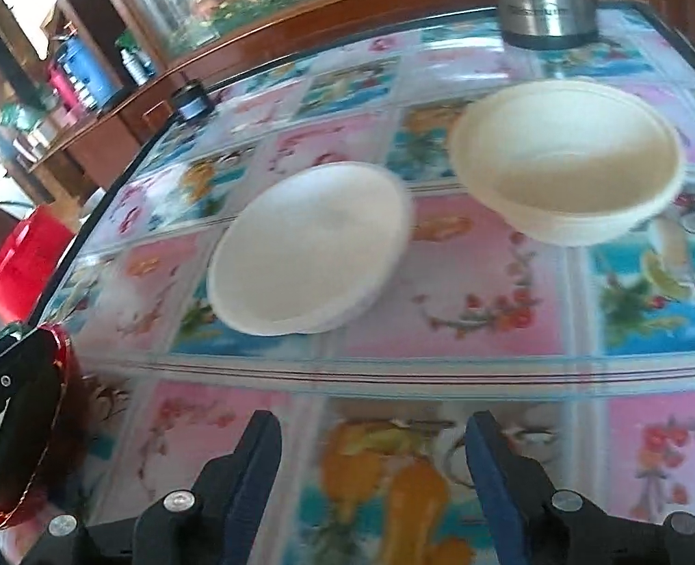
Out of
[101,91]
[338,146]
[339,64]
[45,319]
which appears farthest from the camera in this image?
[101,91]

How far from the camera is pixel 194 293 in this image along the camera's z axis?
32.5 centimetres

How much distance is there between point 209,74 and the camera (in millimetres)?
1323

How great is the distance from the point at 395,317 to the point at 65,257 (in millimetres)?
509

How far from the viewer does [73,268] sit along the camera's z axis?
0.480 metres

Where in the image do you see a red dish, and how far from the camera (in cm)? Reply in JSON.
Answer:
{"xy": [41, 435], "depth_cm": 22.6}

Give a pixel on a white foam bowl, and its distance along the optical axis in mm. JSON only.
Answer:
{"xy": [308, 251], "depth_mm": 281}

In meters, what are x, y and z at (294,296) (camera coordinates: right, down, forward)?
(-0.032, 0.008, 0.253)

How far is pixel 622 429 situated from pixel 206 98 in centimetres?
67.2

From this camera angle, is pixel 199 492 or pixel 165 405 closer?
pixel 199 492

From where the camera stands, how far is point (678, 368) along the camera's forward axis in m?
0.152

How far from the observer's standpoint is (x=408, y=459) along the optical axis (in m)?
0.182

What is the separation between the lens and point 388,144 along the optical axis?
0.352 meters

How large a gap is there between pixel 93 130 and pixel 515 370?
1.745 m

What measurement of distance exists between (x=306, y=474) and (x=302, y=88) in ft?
1.583

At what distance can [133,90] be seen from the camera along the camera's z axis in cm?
136.2

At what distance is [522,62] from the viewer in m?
0.376

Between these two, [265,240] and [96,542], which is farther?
[265,240]

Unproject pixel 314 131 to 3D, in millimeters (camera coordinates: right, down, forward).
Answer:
(-35, -156, 418)
